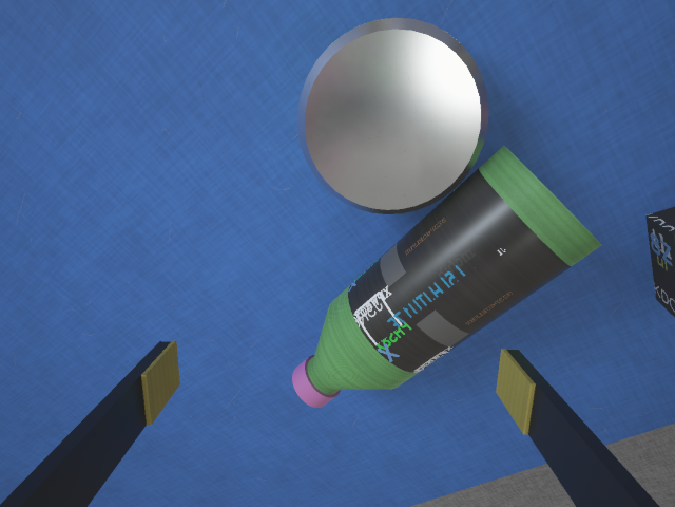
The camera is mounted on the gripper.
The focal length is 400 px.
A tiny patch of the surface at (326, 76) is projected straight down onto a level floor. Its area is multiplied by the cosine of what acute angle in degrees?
approx. 0 deg
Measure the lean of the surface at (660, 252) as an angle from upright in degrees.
approx. 0 deg
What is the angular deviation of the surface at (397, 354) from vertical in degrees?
approx. 89 deg
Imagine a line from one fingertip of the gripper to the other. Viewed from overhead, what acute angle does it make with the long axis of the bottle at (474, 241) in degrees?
approx. 50 deg
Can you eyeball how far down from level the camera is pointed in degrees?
approx. 61 deg
